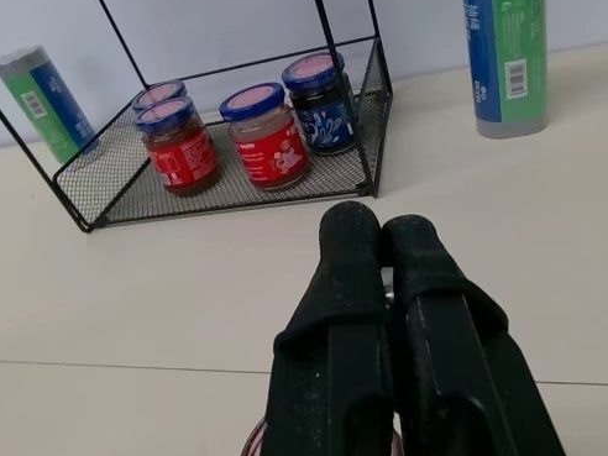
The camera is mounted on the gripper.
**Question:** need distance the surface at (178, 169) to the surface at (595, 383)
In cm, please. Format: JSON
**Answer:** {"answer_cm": 36.4}

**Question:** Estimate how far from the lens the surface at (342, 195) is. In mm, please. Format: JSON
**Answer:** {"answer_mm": 398}

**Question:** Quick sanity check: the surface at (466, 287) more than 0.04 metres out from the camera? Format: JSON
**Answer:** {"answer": true}

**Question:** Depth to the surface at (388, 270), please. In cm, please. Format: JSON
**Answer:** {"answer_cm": 9.0}

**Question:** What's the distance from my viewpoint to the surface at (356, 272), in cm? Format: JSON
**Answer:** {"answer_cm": 7.6}

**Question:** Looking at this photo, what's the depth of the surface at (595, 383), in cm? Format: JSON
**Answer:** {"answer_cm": 22.5}

